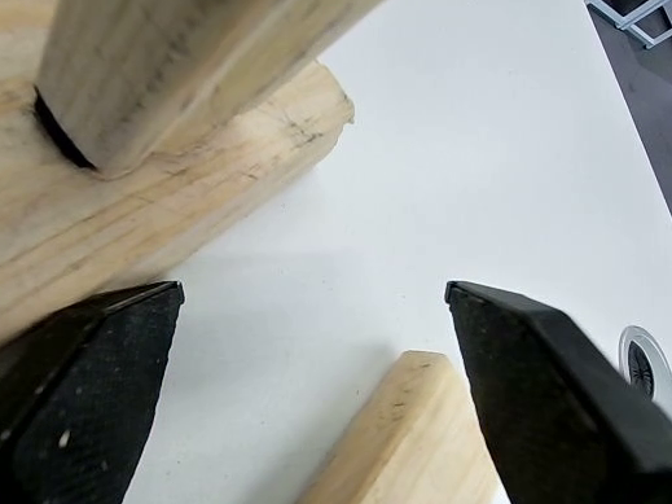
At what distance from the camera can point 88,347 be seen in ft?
0.203

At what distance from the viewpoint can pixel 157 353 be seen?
0.086m

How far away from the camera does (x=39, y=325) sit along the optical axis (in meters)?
0.067

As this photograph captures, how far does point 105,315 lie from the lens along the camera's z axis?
68mm

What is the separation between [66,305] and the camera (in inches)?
2.78
